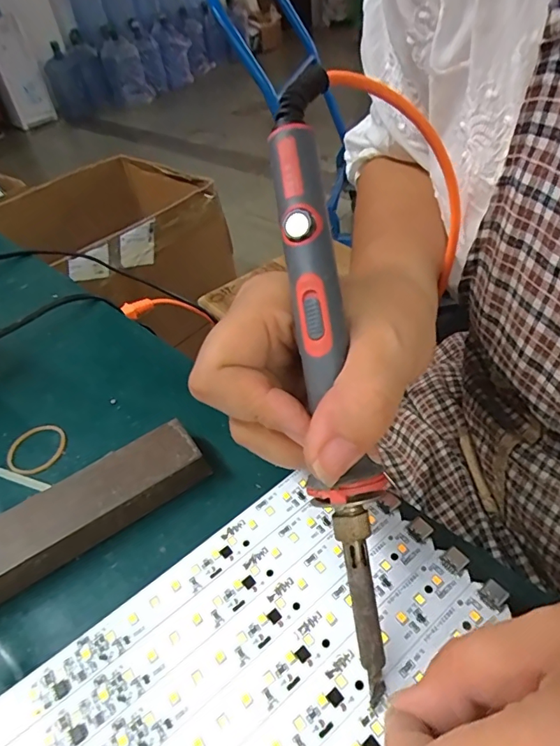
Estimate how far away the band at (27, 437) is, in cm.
27.2
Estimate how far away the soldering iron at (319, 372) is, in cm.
16.7
